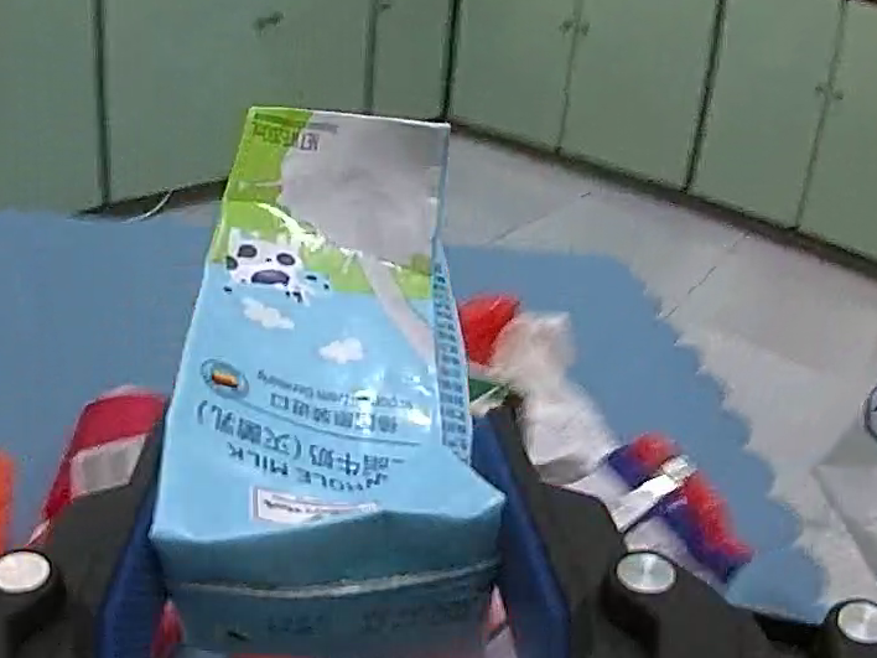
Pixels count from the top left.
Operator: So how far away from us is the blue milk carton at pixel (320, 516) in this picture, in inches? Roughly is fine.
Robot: 4 in
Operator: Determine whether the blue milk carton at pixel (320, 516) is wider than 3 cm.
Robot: yes
